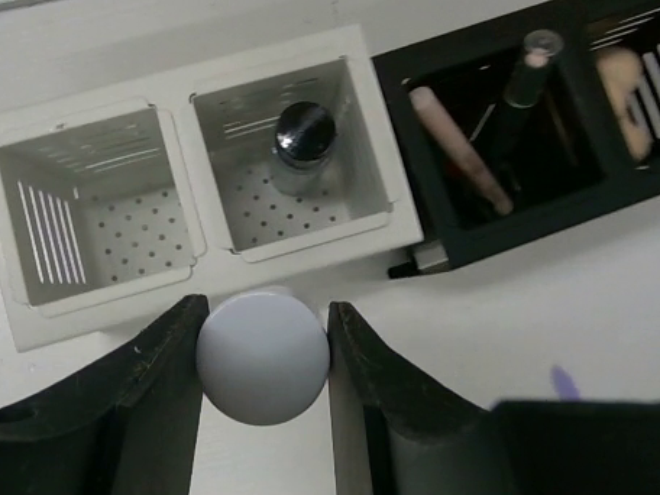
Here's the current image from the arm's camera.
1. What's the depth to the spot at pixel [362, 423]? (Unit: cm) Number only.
7.7
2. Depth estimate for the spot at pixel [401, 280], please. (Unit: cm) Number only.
39.0
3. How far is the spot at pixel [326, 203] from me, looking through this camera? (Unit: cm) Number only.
36.5
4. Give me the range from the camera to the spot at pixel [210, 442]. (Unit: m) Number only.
0.366
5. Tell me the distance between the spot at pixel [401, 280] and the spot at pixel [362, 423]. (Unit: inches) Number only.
12.5
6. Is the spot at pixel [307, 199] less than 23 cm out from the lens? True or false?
False.
